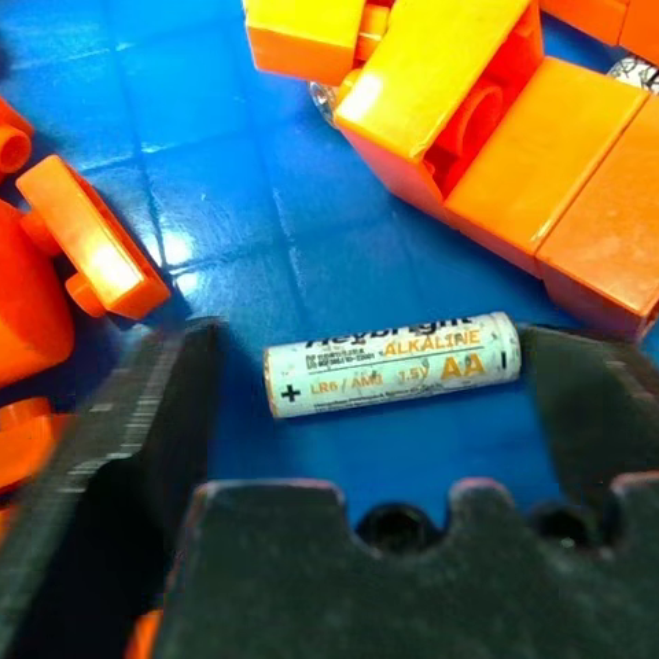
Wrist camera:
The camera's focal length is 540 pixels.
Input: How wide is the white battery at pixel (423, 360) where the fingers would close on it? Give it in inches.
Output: around 0.5 in
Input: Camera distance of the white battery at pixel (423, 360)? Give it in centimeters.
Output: around 9.5 cm
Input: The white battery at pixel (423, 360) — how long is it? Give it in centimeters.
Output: around 4.5 cm
